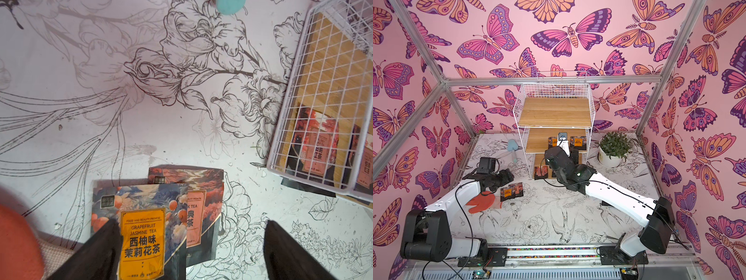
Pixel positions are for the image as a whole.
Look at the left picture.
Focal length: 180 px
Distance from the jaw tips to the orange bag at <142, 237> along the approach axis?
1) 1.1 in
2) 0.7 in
1) 1.1 in

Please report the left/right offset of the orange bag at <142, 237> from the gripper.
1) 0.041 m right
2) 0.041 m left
2) 0.041 m left

